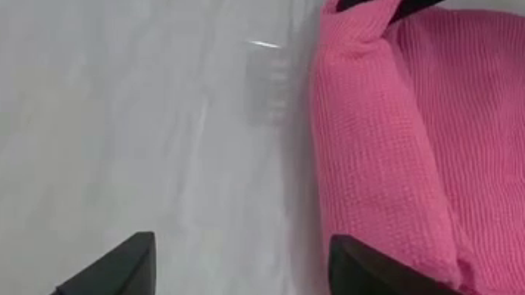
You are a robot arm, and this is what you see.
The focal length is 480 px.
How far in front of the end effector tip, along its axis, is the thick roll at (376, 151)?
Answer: 0.071 metres.
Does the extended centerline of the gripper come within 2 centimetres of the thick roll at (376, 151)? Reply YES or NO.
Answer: NO.
